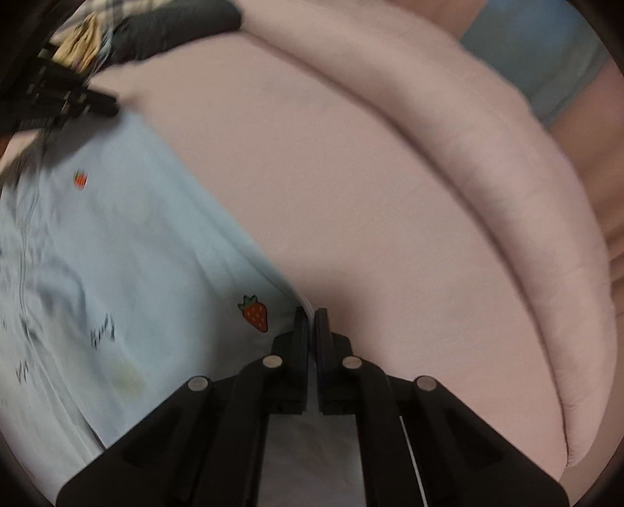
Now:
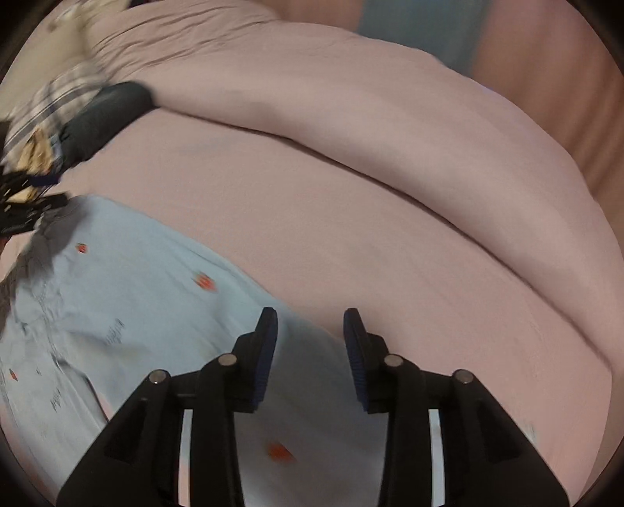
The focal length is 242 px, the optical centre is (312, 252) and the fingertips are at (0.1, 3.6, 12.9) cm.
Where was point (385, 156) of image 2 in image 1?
[498, 194]
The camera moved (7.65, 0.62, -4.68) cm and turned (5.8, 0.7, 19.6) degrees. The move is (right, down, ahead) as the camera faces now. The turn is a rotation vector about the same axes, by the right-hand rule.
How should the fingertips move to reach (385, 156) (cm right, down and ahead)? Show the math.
Same point in image 1: (498, 194)
Lens distortion: too large to triangulate
Estimated depth ≈ 25.3 cm
Right of the camera ≈ 8.3 cm
Down from the camera ≈ -11.1 cm
Offset = (right, down, depth) - fingertips = (8.3, -11.1, 25.3) - (0.1, 3.6, 12.9) = (8.2, -14.7, 12.4) cm
Would closing now pinch that exact spot? no
